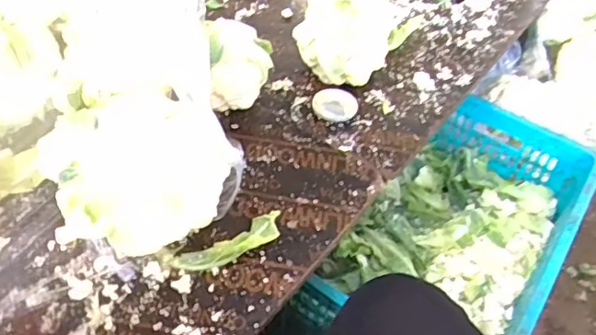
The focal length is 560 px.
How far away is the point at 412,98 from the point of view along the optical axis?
91.9cm

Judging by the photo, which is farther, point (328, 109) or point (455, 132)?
point (455, 132)

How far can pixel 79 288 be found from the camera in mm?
579

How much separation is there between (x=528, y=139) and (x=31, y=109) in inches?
34.71

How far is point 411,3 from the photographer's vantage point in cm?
118.6

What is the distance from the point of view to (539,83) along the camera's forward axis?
5.033ft

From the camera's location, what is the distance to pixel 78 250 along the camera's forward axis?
0.621 metres

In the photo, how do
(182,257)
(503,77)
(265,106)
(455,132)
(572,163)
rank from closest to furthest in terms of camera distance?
(182,257) < (265,106) < (572,163) < (455,132) < (503,77)

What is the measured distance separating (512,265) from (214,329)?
1.847 feet

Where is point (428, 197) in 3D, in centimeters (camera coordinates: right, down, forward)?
(25.8, 5.9, 110.0)

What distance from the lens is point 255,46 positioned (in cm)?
77.5

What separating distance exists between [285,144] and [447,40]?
48.5cm

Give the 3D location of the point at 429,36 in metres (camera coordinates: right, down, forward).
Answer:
(0.260, -0.259, 1.096)

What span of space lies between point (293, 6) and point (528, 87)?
79.2cm

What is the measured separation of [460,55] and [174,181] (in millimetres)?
694

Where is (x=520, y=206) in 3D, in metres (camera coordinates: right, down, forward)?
(0.421, 0.074, 1.054)

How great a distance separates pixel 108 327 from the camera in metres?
0.561

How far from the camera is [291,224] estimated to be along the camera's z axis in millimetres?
679

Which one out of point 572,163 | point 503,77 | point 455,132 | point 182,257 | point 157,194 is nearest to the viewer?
point 157,194

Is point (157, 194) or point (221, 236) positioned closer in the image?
point (157, 194)

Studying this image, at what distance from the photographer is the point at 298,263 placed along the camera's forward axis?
635mm

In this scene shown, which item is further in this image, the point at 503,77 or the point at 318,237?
the point at 503,77

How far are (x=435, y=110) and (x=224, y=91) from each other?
351 mm
